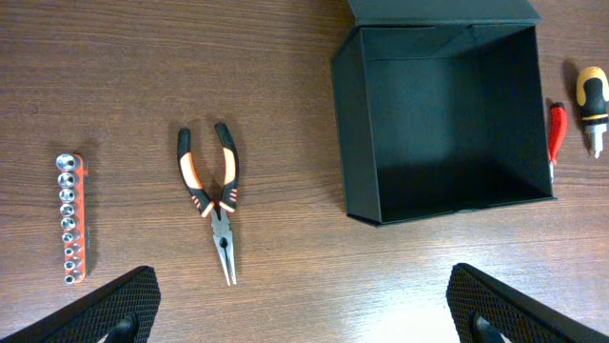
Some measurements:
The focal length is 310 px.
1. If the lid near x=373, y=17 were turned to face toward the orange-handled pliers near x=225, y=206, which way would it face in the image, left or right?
left
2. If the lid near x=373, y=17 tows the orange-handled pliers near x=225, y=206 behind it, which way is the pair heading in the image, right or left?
right
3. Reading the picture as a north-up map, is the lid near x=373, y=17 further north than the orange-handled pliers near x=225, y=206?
yes
